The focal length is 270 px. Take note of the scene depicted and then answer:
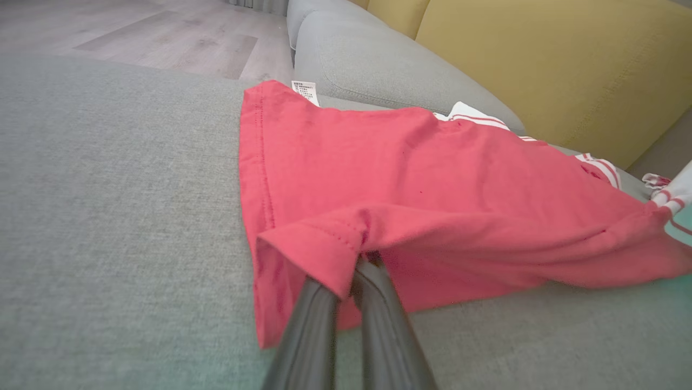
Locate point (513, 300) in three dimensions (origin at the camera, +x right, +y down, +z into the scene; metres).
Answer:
(0.099, 0.055, 0.154)

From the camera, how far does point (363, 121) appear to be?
0.251m

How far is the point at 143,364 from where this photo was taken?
0.092m

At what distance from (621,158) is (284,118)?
0.917 metres

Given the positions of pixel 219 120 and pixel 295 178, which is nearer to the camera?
pixel 295 178

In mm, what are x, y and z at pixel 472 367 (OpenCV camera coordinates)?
(59, 75, 121)

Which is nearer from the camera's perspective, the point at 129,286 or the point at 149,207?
the point at 129,286

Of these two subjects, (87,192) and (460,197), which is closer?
(87,192)

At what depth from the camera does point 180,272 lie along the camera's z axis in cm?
11.8

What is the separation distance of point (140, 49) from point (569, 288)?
1759 mm

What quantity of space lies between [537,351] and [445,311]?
0.053 m

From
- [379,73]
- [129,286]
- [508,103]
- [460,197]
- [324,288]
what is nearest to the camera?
[324,288]

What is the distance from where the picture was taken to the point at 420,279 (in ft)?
0.469

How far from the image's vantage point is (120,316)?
0.100 metres

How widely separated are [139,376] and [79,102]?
21.9 cm

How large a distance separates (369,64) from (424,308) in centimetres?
60.2

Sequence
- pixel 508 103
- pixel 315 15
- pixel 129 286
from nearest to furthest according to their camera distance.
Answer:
pixel 129 286, pixel 508 103, pixel 315 15

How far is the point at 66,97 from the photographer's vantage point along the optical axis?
0.643ft

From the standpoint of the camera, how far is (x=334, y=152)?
20.2 cm

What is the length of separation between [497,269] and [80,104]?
0.314m

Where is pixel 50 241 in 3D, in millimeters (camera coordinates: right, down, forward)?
(-133, 16, 112)

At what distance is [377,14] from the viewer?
1.971 meters

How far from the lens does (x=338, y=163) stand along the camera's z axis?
7.54 inches
